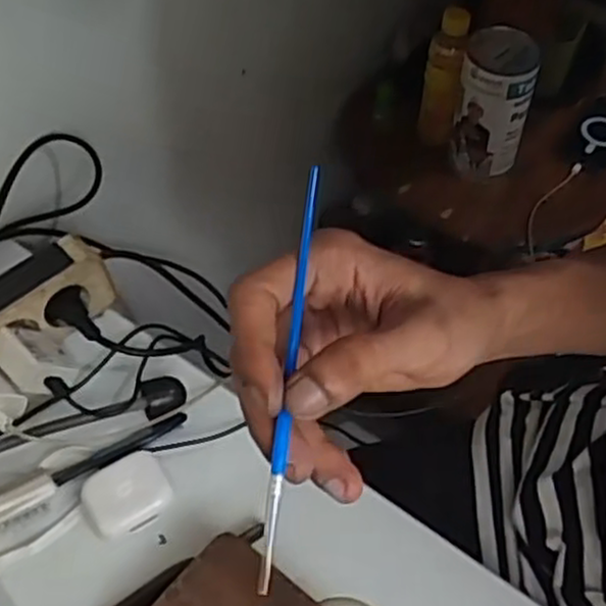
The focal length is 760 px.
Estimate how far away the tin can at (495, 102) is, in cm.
91.5
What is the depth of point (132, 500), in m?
0.493
